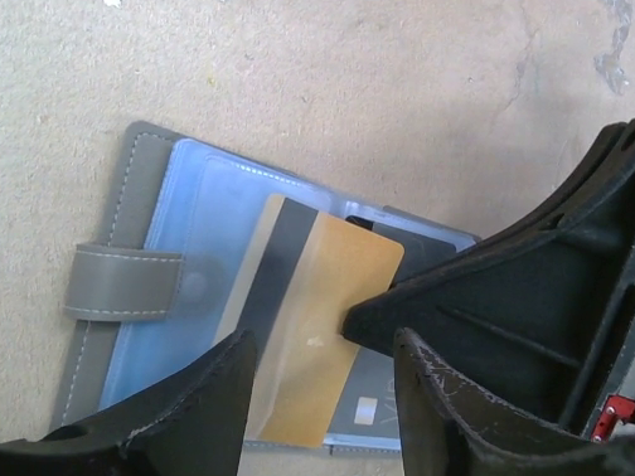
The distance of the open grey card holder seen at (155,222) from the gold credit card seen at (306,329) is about 6.4cm.
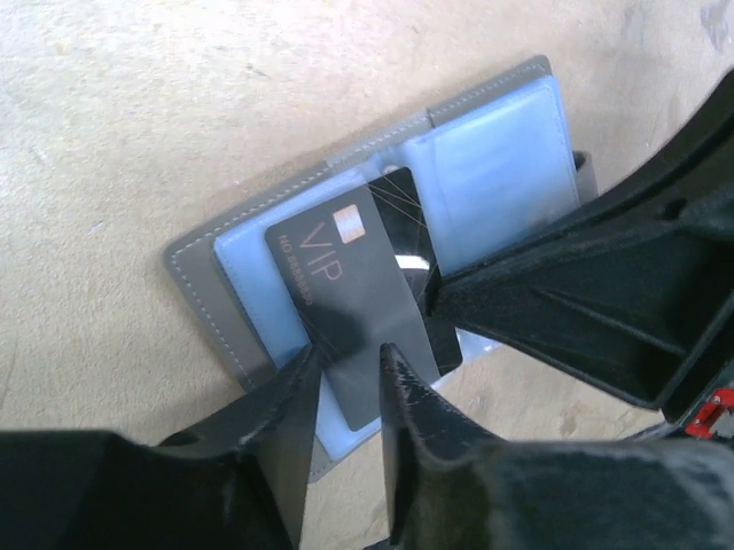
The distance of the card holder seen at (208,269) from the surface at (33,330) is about 4.7cm.
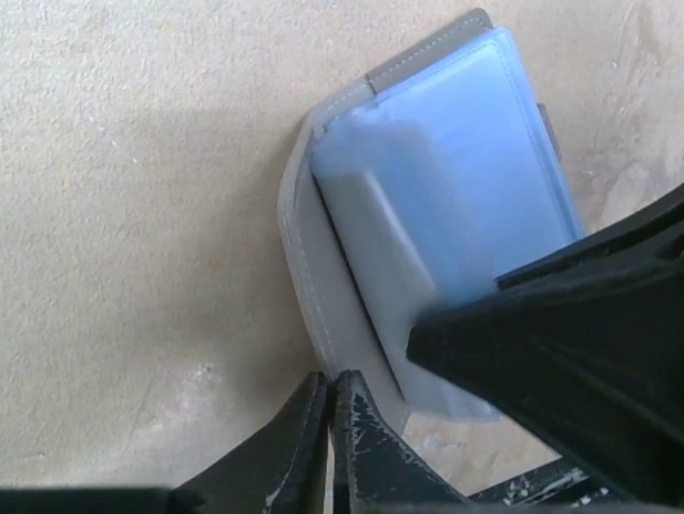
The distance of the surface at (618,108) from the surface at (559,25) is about 5.1cm.
